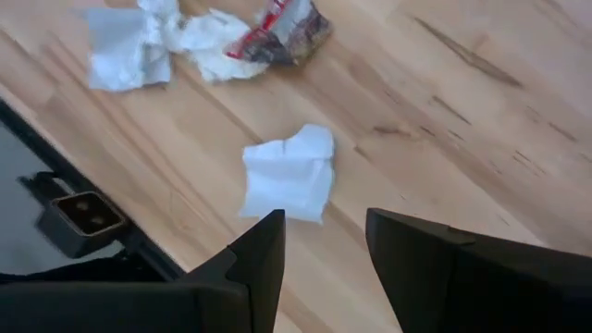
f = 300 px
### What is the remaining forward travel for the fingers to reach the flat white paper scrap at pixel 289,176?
0.13 m

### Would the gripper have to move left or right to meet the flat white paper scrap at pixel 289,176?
Left

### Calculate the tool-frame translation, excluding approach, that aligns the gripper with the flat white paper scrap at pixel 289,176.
Left by 0.02 m / down by 0.04 m

